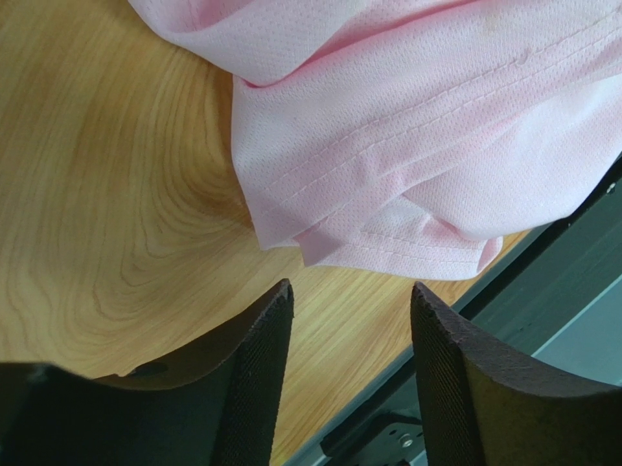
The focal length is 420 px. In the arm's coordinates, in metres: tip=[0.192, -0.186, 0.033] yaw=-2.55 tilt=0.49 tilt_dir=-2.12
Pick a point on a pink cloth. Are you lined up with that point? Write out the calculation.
Pink cloth: at (437, 115)
Spot straight below the gripper: (337, 270)
Offset right in the image ≈ 0.028 m
Offset up in the image ≈ 0.060 m
Image right, in the arm's axes = (cos(yaw), sin(yaw)) = (cos(-2.55), sin(-2.55)) = (-0.830, -0.558)
Image up, in the arm's axes = (-sin(yaw), cos(yaw)) = (0.558, -0.830)
Move = offset right · image right + offset up · image up = 0.028 · (-0.830, -0.558) + 0.060 · (0.558, -0.830) = (0.010, -0.065) m
New position = tip + move = (0.192, -0.186) + (0.010, -0.065) = (0.202, -0.251) m
Distance to move = √(0.010² + (-0.065)²) = 0.066 m
Lined up (within 0.02 m)? 0.066 ≥ 0.02, so no
